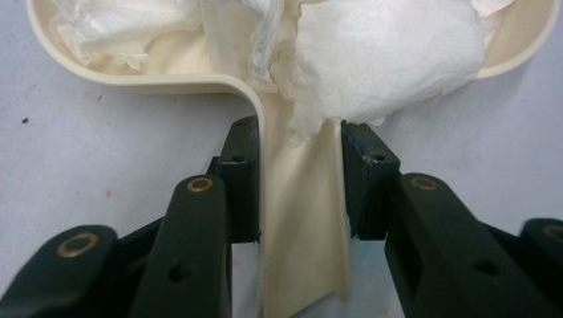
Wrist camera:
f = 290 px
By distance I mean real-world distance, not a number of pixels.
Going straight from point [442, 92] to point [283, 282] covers 2.9 inches.
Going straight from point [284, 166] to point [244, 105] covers 1.1 inches.
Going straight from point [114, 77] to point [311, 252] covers 3.2 inches.
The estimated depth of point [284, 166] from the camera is 3.8 inches.
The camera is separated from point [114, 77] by 3.2 inches.
